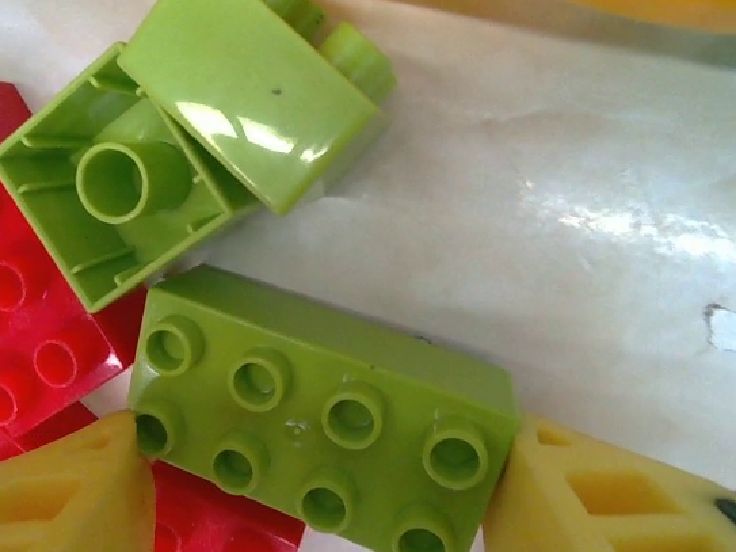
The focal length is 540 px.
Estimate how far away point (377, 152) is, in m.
0.10
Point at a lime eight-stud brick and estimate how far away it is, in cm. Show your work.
Location: (370, 431)
Opposite edges: (138, 347), (496, 481)
Apparent span = √((496 − 138)² + (481 − 347)²) = 382 px
Real span ≈ 6.1 cm
Distance from the camera = focal length × real span / apparent span = 540 × 6.1 / 382 = 8.6 cm
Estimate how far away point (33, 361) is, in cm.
9.6
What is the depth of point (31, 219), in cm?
8.7
